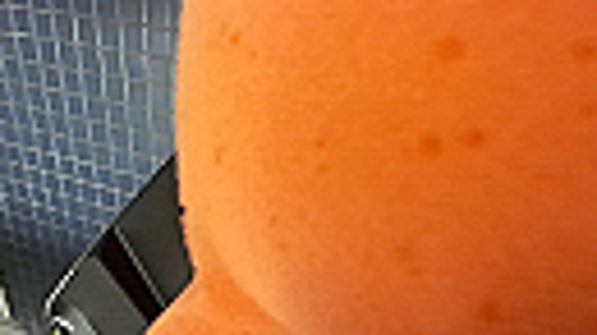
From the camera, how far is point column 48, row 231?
I'd say 103 centimeters.
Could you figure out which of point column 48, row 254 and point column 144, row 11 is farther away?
Point column 48, row 254 is the more distant one.
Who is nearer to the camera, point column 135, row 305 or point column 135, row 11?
Point column 135, row 305 is nearer the lens.
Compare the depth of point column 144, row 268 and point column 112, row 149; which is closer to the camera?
point column 144, row 268
